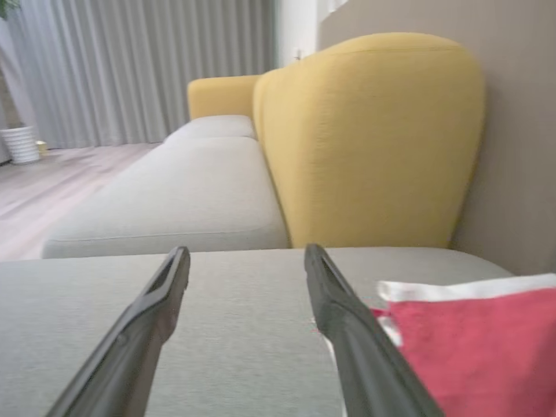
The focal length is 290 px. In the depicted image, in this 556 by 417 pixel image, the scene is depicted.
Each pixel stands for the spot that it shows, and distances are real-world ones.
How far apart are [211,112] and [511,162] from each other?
2.593 m

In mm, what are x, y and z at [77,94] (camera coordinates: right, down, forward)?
(-2433, -1398, 3280)

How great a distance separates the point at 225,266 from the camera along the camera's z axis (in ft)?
1.303

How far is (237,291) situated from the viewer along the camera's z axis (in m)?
0.341

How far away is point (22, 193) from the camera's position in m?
1.864

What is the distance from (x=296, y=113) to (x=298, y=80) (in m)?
0.097

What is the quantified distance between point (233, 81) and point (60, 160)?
201.5 cm

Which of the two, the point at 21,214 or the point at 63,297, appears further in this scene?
the point at 21,214

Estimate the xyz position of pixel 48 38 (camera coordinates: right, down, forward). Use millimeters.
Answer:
(-2598, -1956, 3028)

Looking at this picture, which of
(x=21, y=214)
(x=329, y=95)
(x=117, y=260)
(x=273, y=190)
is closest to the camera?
(x=117, y=260)

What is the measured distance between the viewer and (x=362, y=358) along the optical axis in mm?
66

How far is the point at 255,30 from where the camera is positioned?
10.969 ft

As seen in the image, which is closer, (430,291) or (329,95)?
(430,291)

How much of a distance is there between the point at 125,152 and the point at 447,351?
353.3 centimetres

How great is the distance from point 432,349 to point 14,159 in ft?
12.837

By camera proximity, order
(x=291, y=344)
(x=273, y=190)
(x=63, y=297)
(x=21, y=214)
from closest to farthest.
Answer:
(x=291, y=344) → (x=63, y=297) → (x=273, y=190) → (x=21, y=214)

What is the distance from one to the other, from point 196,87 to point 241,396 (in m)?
2.854

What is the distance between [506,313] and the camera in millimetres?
206

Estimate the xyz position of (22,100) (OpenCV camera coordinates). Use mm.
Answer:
(-2997, -1292, 3054)

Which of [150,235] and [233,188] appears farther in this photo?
[233,188]

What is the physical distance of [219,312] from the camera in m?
0.304

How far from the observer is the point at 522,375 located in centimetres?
17.5

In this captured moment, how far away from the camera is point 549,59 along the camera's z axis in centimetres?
43.8
